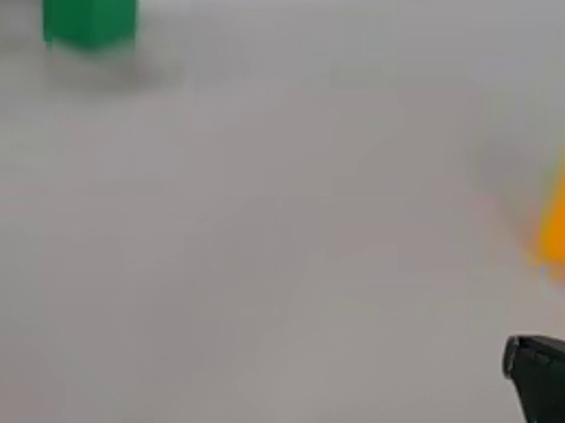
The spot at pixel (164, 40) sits 41.6 centimetres from the camera.
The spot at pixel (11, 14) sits 42.1 centimetres from the camera.
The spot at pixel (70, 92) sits 36.1 centimetres from the camera.
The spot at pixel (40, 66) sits 37.7 centimetres from the camera.
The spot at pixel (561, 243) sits 29.0 centimetres from the camera.
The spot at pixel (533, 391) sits 10.1 centimetres from the camera.
